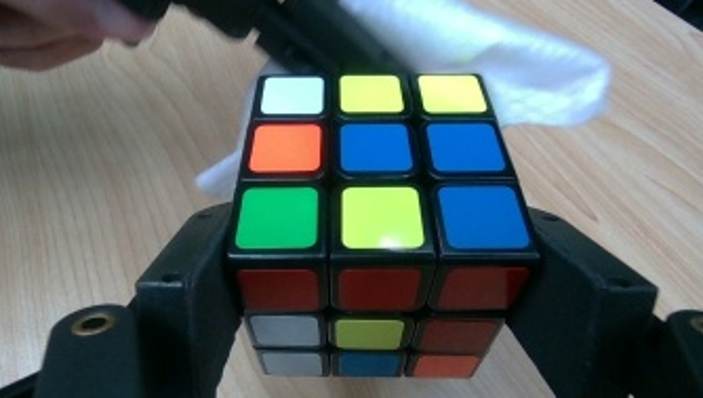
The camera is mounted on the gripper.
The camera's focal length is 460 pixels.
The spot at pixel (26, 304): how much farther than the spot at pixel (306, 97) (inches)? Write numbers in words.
Three inches

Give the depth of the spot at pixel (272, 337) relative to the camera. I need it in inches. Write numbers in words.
Four inches

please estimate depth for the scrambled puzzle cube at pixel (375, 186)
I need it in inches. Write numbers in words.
Three inches

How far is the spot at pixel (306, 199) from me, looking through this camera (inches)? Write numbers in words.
Three inches

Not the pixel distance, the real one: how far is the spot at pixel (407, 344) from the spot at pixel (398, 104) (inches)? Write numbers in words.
Two inches

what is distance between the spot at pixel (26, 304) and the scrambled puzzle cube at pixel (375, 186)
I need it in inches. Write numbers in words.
Seven inches

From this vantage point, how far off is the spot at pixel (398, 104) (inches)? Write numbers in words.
Four inches

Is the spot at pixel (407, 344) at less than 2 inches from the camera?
No

